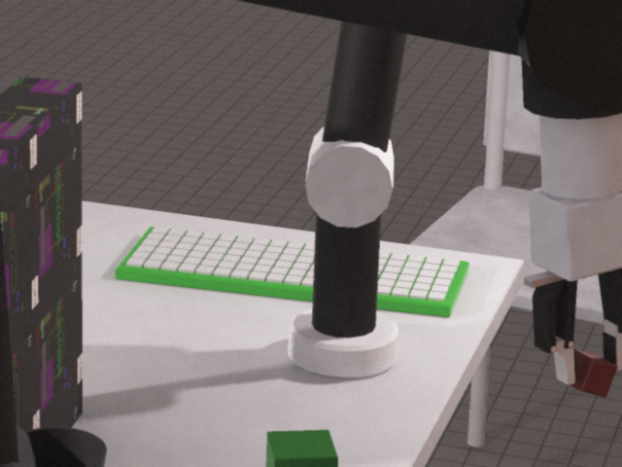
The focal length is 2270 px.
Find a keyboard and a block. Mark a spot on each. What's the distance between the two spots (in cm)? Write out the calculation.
Keyboard: at (283, 269), depth ≈ 239.2 cm
Block: at (594, 374), depth ≈ 167.2 cm
Offset across the image ≈ 24.7 cm
Depth offset = 239.2 - 167.2 = 72.0 cm
Straight-line distance = sqrt(offset across the image^2 + depth offset^2) = sqrt(24.7^2 + 72.0^2) = 76.1 cm
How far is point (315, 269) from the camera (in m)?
2.187
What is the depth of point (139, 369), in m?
2.187
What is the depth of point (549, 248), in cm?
163.6
